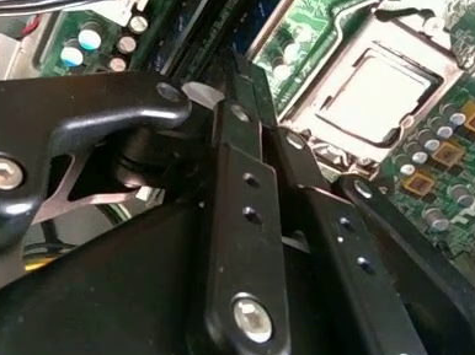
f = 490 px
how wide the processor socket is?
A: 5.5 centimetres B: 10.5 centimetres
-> A
